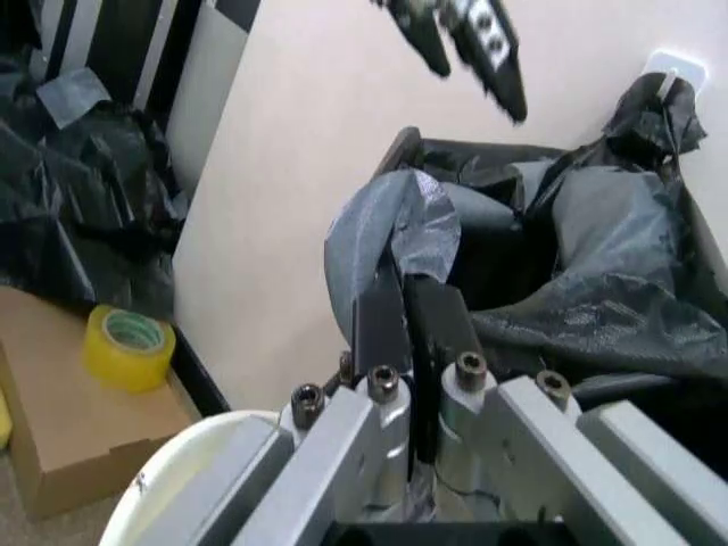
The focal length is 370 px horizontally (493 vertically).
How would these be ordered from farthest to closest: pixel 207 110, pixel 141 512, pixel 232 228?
pixel 207 110 > pixel 232 228 > pixel 141 512

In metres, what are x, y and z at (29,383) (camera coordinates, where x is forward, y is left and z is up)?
(0.465, 0.417, -0.104)

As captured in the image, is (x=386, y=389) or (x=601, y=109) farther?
(x=601, y=109)

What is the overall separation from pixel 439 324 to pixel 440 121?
0.421m

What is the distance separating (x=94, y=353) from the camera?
1.719ft

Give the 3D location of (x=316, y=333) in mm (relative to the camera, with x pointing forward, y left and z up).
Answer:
(560, 64, -67)

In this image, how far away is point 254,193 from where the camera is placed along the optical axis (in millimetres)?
644

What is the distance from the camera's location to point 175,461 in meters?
0.230

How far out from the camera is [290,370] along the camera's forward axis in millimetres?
582

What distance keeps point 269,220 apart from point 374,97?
231 mm

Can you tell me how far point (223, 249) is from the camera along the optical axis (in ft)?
2.220

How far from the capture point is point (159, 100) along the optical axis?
105.0 centimetres

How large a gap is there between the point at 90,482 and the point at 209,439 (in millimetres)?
309

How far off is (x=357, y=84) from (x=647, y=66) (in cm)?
34.8

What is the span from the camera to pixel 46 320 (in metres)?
0.543

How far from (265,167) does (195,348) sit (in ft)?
0.959

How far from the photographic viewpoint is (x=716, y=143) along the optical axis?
342 millimetres

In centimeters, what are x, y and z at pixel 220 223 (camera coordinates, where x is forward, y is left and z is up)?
(68.4, 25.7, 7.1)

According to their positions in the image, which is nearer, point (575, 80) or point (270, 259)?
point (575, 80)

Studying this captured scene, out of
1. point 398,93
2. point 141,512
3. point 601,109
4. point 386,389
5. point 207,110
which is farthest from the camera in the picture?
point 207,110

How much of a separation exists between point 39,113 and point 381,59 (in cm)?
65.6

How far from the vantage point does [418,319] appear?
0.105m

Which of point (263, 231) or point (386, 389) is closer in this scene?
point (386, 389)
